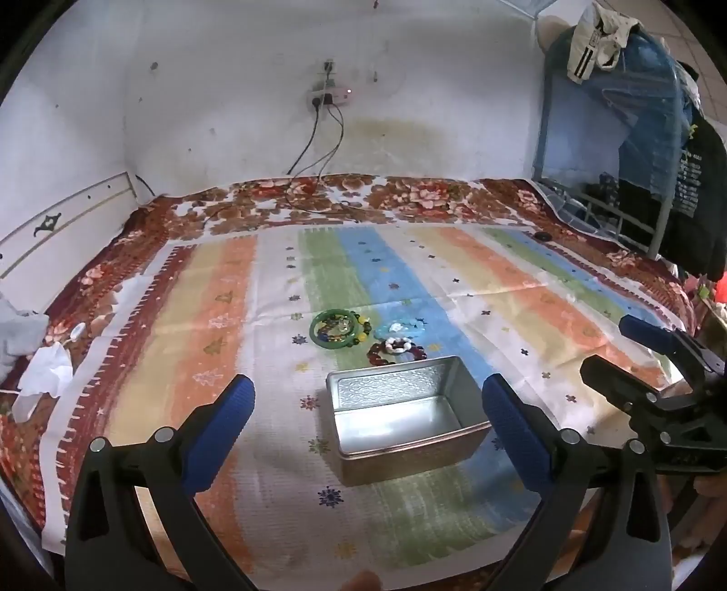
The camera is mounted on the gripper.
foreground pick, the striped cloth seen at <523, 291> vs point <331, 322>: point <331, 322>
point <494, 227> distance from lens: 0.978 m
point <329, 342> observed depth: 0.398 m
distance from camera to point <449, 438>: 0.204 m
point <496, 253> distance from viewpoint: 0.737 m
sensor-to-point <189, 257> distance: 0.612 m
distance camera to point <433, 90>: 1.008 m
